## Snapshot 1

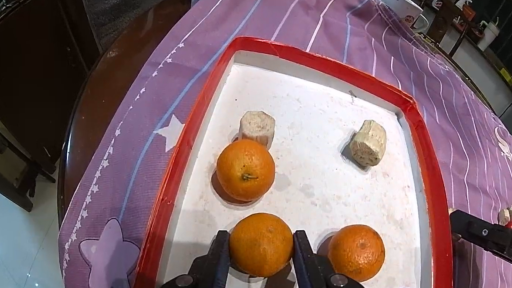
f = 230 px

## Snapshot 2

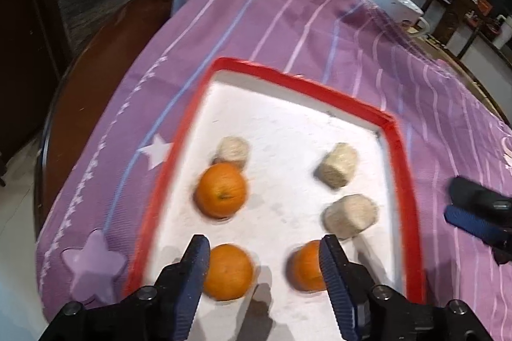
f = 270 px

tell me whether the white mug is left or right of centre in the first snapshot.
right
